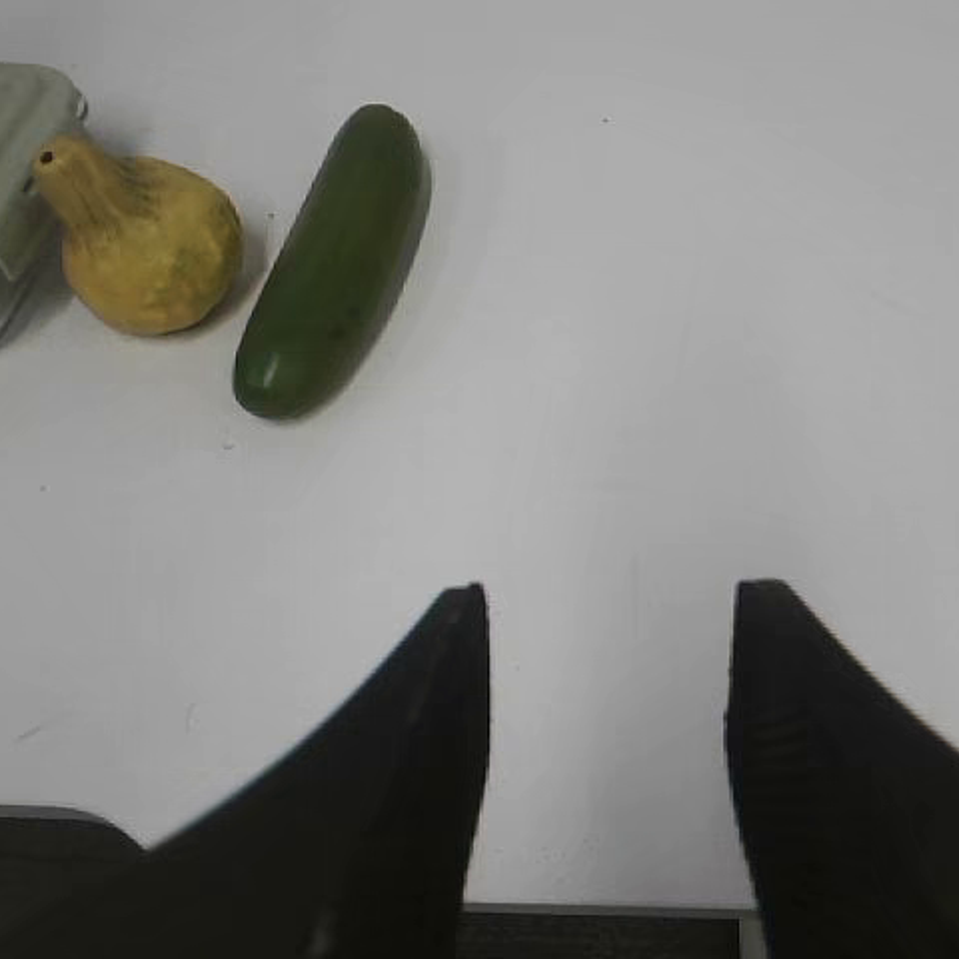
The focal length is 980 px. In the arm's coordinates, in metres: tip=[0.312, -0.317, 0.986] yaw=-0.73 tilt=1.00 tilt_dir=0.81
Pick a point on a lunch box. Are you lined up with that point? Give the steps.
Lunch box: at (6, 140)
Going straight down, the gripper lands at: (574, 913)
Gap right in the image ≈ -0.240 m
Gap up in the image ≈ 0.295 m
Image right, in the arm's axes = (cos(yaw), sin(yaw)) = (cos(-0.73), sin(-0.73)) = (0.745, -0.667)
Image up, in the arm's axes = (-sin(yaw), cos(yaw)) = (0.667, 0.745)
Move = gap right × image right + gap up × image up = -0.240 × (0.745, -0.667) + 0.295 × (0.667, 0.745) = (0.018, 0.380) m
New position = tip + move = (0.312, -0.317) + (0.018, 0.380) = (0.330, 0.063) m
Length of the move = √(0.018² + 0.380²) = 0.380 m
Lined up (within 0.02 m)? 0.380 ≥ 0.02, so no
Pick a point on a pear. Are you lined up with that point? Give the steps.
Pear: at (150, 234)
Going straight down, the gripper lands at: (574, 913)
Gap right in the image ≈ -0.170 m
Gap up in the image ≈ 0.246 m
Image right, in the arm's axes = (cos(yaw), sin(yaw)) = (cos(-0.73), sin(-0.73)) = (0.745, -0.667)
Image up, in the arm's axes = (-sin(yaw), cos(yaw)) = (0.667, 0.745)
Move = gap right × image right + gap up × image up = -0.170 × (0.745, -0.667) + 0.246 × (0.667, 0.745) = (0.037, 0.297) m
New position = tip + move = (0.312, -0.317) + (0.037, 0.297) = (0.349, -0.020) m
Length of the move = √(0.037² + 0.297²) = 0.299 m
Lined up (within 0.02 m)? 0.299 ≥ 0.02, so no
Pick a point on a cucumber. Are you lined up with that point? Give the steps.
Cucumber: at (334, 256)
Going straight down, the gripper lands at: (574, 913)
Gap right in the image ≈ -0.102 m
Gap up in the image ≈ 0.252 m
Image right, in the arm's axes = (cos(yaw), sin(yaw)) = (cos(-0.73), sin(-0.73)) = (0.745, -0.667)
Image up, in the arm's axes = (-sin(yaw), cos(yaw)) = (0.667, 0.745)
Move = gap right × image right + gap up × image up = -0.102 × (0.745, -0.667) + 0.252 × (0.667, 0.745) = (0.092, 0.256) m
New position = tip + move = (0.312, -0.317) + (0.092, 0.256) = (0.404, -0.061) m
Length of the move = √(0.092² + 0.256²) = 0.272 m
Lined up (within 0.02 m)? 0.272 ≥ 0.02, so no
